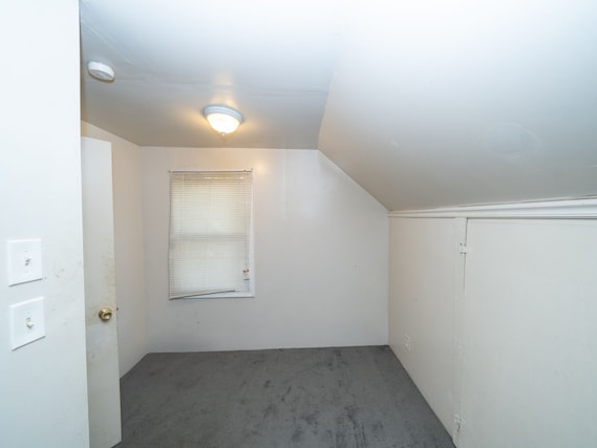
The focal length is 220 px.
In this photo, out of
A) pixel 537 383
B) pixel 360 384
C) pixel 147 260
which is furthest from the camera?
pixel 147 260

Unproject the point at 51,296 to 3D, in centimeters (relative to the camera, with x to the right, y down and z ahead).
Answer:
(-81, 24, 77)

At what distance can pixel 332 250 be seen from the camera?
2.39 metres

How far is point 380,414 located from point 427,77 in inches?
82.2

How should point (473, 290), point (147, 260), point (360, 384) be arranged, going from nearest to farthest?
point (473, 290) → point (360, 384) → point (147, 260)

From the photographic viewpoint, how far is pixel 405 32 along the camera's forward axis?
68 cm

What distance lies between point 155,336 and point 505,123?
3.17 meters

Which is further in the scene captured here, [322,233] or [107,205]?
[322,233]

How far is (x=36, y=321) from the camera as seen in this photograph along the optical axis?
72 cm

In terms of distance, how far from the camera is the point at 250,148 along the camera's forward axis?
7.71 ft

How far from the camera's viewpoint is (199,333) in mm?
2398

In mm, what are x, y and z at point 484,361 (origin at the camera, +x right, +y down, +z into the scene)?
(994, 732, 1105)

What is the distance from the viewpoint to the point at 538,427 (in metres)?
0.83

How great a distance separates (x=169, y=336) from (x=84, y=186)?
182cm

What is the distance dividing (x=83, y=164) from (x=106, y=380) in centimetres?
128

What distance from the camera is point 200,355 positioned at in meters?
2.35

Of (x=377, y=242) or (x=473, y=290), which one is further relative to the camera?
(x=377, y=242)

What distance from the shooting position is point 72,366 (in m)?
0.82

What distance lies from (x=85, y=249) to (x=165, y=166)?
1.34 meters

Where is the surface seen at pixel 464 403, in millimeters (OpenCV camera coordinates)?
(994, 1069, 1243)

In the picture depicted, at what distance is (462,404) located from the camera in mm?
1260

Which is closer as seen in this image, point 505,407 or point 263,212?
point 505,407

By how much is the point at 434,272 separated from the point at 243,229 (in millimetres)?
1812
